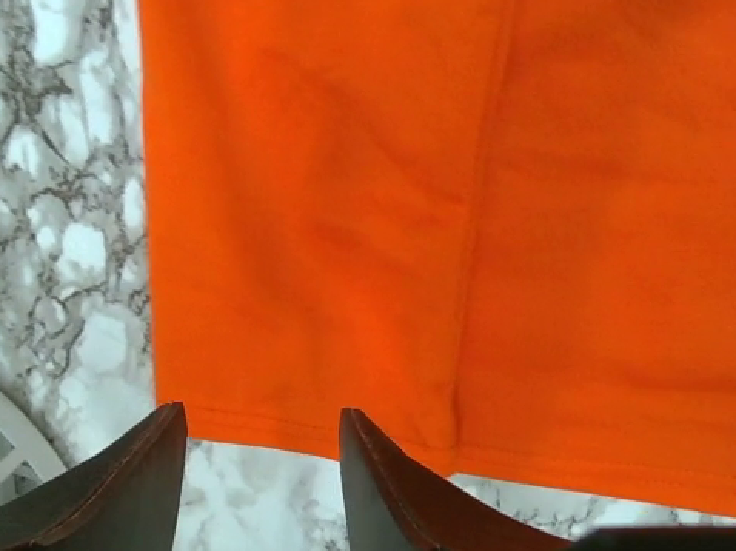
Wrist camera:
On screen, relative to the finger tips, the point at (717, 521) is lower.
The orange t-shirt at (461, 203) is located 11.5 cm from the end effector's fingertips.
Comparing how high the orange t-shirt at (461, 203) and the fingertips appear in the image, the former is higher.
